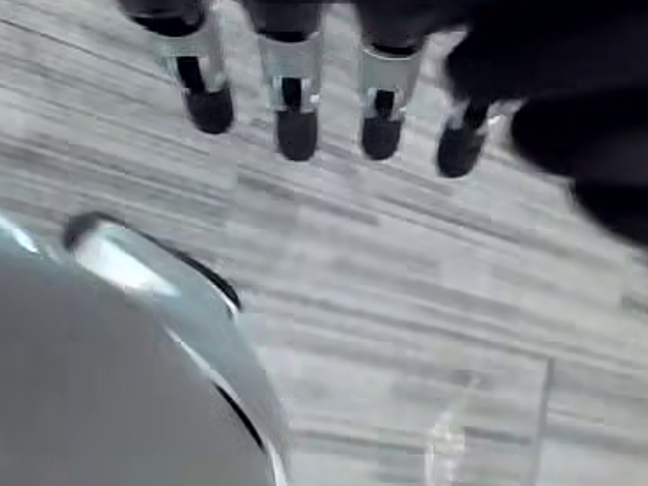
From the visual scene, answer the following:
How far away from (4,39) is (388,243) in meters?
0.438

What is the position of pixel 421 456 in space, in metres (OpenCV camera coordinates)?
(0.121, 0.261, 0.657)

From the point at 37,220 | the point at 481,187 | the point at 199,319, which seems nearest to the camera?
the point at 199,319

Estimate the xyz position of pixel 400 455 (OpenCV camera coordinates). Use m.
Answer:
(0.094, 0.255, 0.650)

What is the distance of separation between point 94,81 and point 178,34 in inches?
19.89

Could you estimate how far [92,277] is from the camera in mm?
188

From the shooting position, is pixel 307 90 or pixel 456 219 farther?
pixel 456 219

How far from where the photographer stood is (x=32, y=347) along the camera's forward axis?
0.137 m

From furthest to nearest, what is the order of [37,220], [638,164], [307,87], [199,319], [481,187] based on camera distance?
[481,187], [37,220], [199,319], [307,87], [638,164]

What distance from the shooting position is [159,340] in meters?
0.179

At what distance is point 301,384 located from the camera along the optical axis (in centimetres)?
62.4

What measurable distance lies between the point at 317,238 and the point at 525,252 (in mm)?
298

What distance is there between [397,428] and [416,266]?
0.196 m

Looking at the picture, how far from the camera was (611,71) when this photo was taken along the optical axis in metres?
0.072

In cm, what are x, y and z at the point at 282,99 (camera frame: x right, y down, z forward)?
(-1.2, -4.4, 16.8)

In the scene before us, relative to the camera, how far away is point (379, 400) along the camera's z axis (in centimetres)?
64.7

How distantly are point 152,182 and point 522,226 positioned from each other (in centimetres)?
46.8

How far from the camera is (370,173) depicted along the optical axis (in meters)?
0.659

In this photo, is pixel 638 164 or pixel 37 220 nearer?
pixel 638 164

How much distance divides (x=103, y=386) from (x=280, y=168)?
19.85 inches

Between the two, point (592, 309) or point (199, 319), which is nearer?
point (199, 319)

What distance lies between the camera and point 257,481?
0.545 feet

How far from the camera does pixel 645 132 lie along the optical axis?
75 mm
